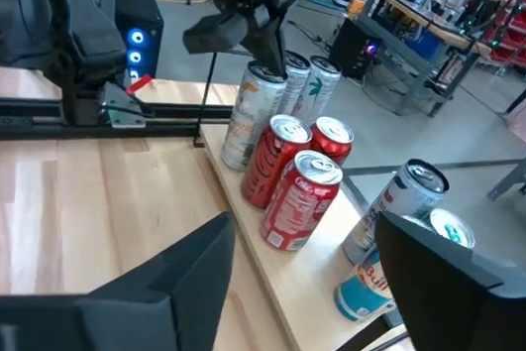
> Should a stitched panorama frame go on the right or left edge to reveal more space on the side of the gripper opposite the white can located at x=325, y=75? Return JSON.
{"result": "left"}
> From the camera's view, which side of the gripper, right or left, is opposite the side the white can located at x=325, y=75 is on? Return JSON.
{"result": "left"}
